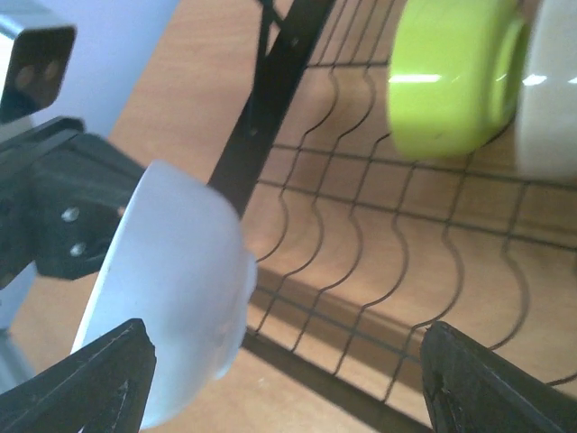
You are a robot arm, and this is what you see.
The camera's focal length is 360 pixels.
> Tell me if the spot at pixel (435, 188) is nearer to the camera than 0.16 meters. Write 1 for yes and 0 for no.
0
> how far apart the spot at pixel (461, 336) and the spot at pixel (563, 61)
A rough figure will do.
approx 0.14 meters
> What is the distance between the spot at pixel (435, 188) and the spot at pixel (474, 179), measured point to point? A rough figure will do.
~0.03 meters
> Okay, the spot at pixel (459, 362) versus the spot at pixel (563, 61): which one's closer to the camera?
The spot at pixel (459, 362) is closest.
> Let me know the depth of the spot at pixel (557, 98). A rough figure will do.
The depth is 0.15 meters.
